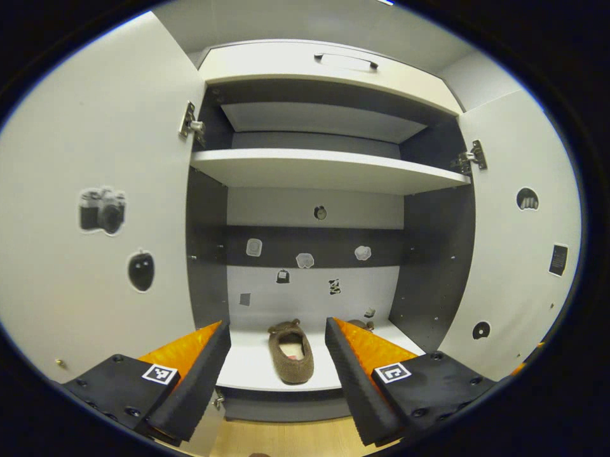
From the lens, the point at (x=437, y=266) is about 16 in away.
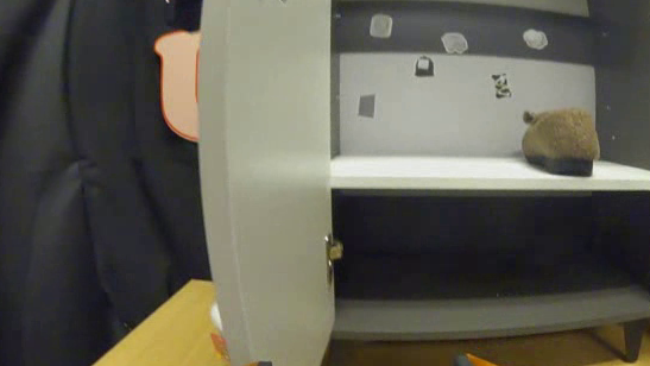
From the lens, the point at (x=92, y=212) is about 36 in away.
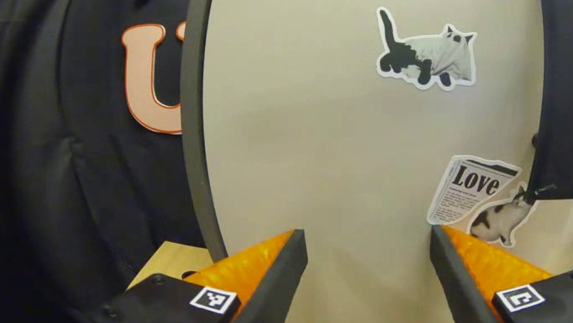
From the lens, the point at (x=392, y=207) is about 6 in away.
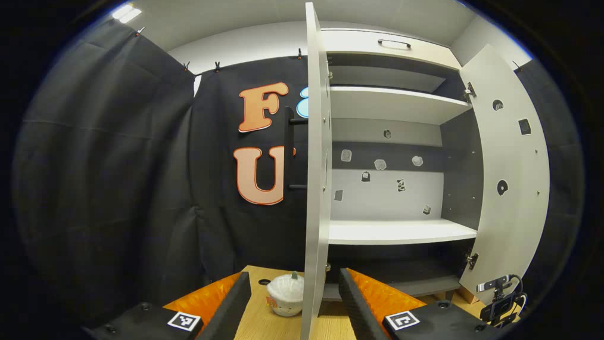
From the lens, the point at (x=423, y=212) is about 25 in away.
